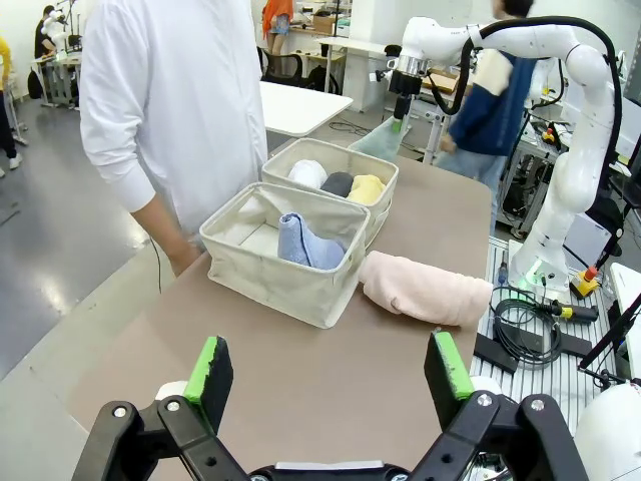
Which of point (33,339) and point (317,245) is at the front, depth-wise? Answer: Point (317,245) is the nearer one.
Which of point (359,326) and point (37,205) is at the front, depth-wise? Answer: Point (359,326) is the nearer one.
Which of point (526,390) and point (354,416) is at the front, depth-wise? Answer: Point (354,416) is the nearer one.
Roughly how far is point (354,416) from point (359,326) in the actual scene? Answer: Somewhere around 182 millimetres.
